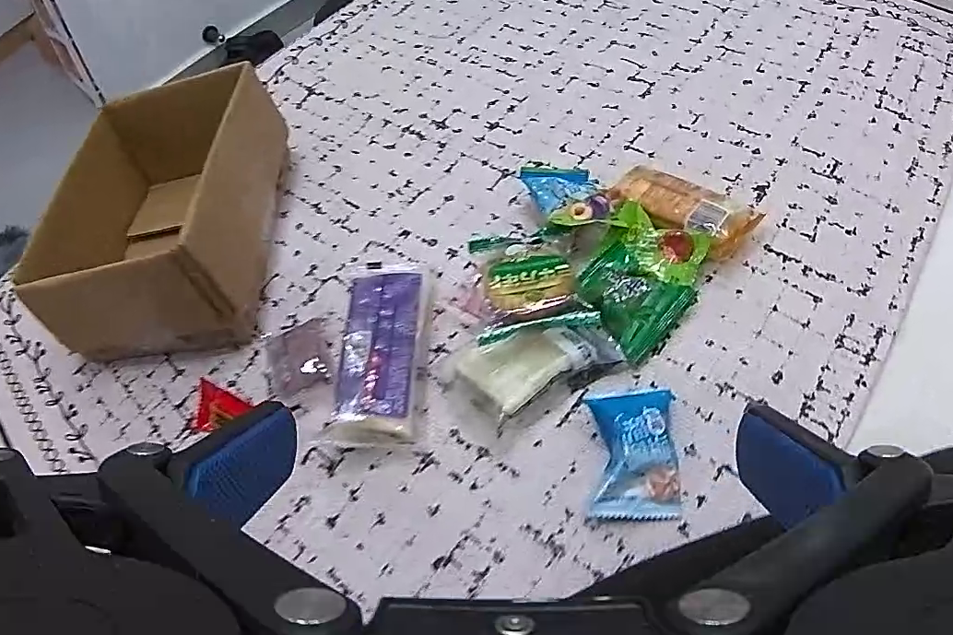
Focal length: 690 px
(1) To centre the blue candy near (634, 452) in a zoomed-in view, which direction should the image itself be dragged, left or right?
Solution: left
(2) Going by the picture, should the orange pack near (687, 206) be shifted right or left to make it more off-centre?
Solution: right
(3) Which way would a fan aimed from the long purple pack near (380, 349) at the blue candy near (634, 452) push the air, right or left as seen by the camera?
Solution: right
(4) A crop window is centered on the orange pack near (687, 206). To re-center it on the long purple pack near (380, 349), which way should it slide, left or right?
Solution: left
